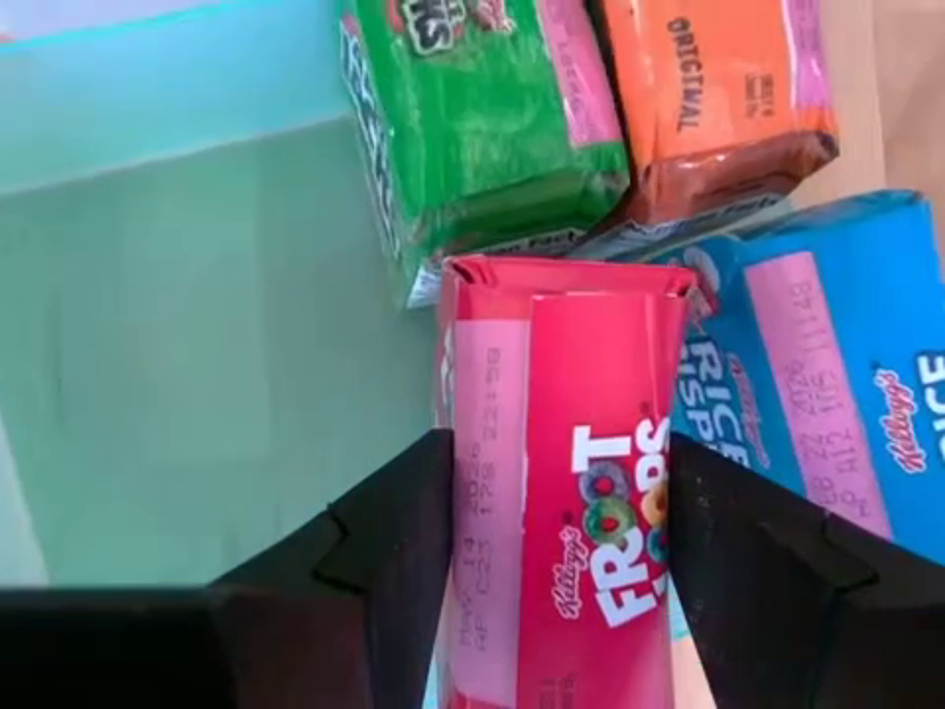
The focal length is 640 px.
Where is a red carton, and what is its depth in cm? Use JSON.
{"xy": [564, 327], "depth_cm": 9.1}
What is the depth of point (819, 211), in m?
0.114
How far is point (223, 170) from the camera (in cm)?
21.5
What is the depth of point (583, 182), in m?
0.104
